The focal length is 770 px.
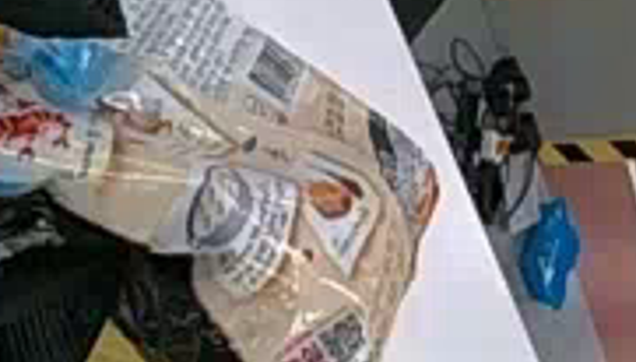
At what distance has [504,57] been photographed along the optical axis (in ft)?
7.482

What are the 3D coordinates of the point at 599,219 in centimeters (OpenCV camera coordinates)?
(113.0, 15.5, 300.7)

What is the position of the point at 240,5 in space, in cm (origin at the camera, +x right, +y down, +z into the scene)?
(-4.0, -9.2, 39.7)

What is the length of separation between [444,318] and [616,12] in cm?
174.7

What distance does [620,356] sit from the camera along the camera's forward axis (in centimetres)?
316.4

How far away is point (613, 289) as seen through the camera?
3.118 m

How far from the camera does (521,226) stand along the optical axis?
89.18 inches

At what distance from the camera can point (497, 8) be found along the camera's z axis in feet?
7.277

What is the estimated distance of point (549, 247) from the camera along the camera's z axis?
2364mm

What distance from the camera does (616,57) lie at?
211.5 centimetres

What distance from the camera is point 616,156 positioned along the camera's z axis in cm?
231.0

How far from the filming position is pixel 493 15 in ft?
7.347

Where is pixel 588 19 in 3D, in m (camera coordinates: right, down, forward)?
(0.767, -0.458, 2.093)
